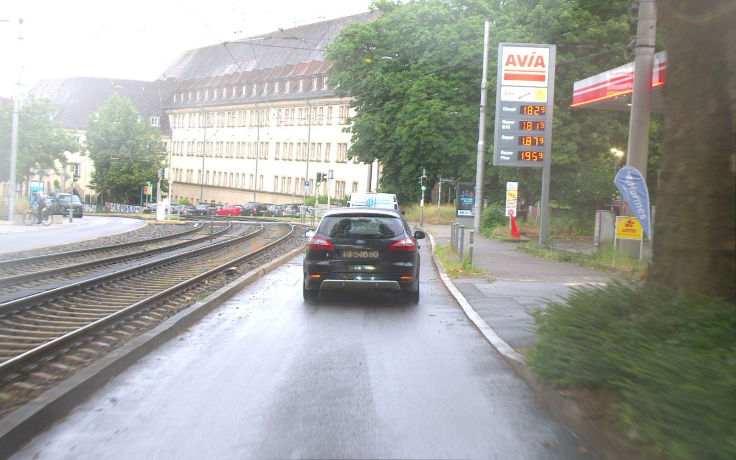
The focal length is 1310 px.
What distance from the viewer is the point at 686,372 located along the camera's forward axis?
22.5 feet

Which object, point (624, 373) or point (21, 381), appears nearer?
point (624, 373)

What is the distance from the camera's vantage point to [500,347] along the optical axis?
46.3ft

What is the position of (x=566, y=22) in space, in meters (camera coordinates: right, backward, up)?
(8.50, -55.53, 8.50)

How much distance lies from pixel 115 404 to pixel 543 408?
317 centimetres

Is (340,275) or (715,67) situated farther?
(340,275)

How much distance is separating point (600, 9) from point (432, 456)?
166 feet

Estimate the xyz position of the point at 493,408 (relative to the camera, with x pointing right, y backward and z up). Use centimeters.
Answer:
(95, -972, -134)

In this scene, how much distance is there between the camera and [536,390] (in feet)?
35.5

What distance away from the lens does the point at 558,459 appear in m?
7.70

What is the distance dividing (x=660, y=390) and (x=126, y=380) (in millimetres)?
5173

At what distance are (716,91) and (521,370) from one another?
409 cm

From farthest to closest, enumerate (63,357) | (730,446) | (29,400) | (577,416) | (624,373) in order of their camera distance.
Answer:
(63,357) → (29,400) → (577,416) → (624,373) → (730,446)

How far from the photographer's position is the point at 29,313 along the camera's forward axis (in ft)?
54.8

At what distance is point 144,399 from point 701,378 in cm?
474

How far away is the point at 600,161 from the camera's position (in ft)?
186

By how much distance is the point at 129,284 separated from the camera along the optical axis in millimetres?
22906

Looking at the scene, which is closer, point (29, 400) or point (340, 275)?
point (29, 400)

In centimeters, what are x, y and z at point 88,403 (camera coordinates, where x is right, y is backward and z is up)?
(-205, -970, -130)

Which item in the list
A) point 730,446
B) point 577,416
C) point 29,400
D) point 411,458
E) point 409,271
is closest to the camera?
point 730,446

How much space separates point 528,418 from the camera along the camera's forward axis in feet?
30.6

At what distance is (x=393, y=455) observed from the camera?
26.0 feet

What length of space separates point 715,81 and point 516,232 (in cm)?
4408
